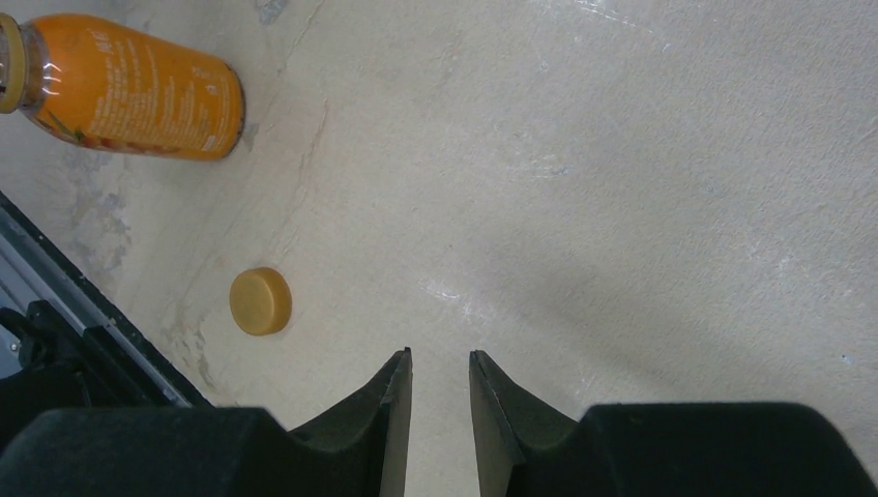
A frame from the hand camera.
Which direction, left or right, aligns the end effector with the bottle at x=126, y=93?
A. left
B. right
A
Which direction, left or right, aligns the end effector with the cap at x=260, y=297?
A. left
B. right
A
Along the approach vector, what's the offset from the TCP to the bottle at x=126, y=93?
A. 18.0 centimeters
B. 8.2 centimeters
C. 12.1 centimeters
C
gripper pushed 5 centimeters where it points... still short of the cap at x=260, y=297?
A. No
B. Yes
B
